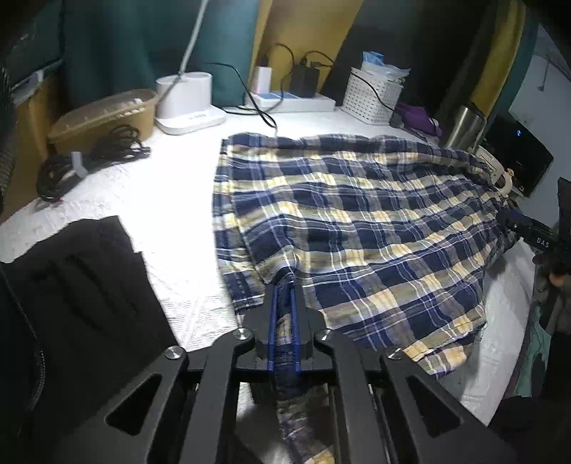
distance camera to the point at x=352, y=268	147 millimeters
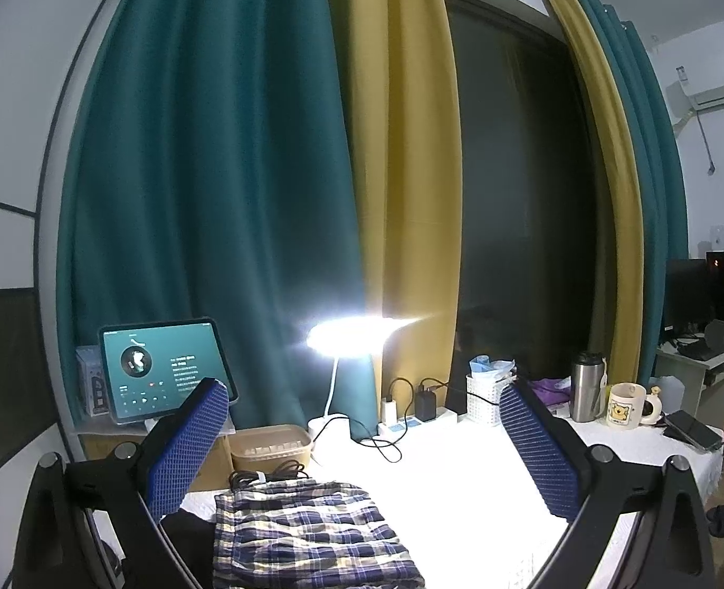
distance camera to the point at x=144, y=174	516 millimeters
